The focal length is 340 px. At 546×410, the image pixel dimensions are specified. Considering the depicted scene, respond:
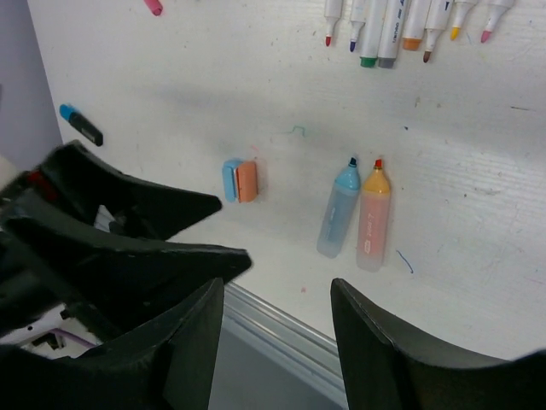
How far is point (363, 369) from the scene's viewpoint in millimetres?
97

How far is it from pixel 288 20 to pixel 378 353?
28.0 cm

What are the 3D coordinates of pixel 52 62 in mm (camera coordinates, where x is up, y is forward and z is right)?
(249, 559, -384)

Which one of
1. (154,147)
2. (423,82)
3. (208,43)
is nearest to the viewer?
(423,82)

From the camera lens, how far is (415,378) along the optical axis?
64 mm

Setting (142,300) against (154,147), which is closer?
(142,300)

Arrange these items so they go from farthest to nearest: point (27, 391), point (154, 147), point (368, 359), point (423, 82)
point (154, 147), point (423, 82), point (368, 359), point (27, 391)

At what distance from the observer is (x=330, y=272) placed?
1.156 feet

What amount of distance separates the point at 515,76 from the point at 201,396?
0.243 metres

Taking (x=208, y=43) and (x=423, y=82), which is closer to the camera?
(x=423, y=82)

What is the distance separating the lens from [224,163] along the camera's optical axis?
374 mm

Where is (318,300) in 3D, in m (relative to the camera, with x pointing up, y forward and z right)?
(-0.101, 0.377, 0.044)

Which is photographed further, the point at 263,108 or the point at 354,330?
the point at 263,108

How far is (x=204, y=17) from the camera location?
1.096 ft

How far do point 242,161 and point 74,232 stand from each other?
23.1cm

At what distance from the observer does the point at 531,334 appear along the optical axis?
25.3 centimetres

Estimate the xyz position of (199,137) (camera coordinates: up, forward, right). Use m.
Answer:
(0.087, 0.402, -0.097)

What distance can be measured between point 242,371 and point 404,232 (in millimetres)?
374

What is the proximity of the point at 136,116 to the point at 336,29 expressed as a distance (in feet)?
1.046

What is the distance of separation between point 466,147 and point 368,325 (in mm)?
195

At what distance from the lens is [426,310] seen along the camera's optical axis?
300 mm

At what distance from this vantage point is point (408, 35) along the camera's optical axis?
224mm

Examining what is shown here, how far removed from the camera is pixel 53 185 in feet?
0.700
